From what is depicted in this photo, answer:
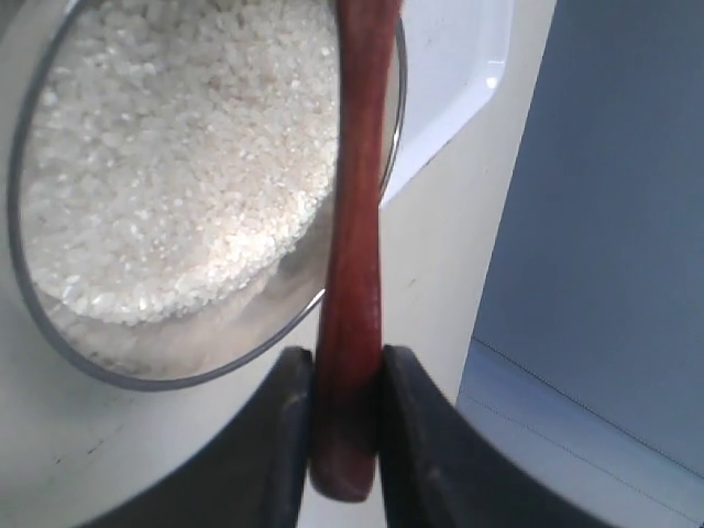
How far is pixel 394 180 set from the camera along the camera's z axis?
33.8 cm

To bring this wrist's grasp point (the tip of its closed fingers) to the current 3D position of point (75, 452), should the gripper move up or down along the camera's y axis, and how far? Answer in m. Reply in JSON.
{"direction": "down", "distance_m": 0.056}

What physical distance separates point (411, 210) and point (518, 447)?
804mm

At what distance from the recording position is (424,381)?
0.099 meters

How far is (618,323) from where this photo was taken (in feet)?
2.798

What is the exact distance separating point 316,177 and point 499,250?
76.7 centimetres

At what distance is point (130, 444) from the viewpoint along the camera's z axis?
254 millimetres

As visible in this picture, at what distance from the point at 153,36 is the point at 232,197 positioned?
0.219 feet

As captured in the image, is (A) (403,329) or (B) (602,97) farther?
(B) (602,97)

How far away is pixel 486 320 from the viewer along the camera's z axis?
103.4cm

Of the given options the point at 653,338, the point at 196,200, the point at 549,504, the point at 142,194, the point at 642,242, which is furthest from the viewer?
the point at 653,338

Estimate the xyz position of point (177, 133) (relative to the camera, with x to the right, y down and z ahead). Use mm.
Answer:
(-54, -34, 171)

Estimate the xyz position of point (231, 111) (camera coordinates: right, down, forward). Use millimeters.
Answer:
(-40, -44, 183)

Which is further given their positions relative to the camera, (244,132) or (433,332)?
(433,332)

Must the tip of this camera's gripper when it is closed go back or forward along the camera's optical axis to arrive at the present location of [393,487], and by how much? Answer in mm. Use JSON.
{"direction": "back", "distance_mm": 25}

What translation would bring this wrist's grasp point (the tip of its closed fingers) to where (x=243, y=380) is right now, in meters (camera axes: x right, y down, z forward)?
(-0.060, 0.046, 0.187)

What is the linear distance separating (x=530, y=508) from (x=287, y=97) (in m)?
0.155

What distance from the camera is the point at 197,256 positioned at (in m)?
0.182

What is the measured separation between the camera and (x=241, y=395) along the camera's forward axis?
311 millimetres

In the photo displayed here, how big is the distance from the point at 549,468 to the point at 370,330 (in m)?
1.039

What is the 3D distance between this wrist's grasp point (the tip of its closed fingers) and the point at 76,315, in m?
0.085

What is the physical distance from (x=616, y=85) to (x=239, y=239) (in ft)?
2.120

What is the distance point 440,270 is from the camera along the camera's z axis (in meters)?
0.488

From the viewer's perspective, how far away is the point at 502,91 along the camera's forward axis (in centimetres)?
43.5

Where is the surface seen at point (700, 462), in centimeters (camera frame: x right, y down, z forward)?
(56.2, 35.5, 87.8)

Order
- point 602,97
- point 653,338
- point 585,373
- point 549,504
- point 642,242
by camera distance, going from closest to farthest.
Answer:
point 549,504, point 602,97, point 642,242, point 653,338, point 585,373

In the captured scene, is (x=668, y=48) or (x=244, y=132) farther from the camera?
(x=668, y=48)
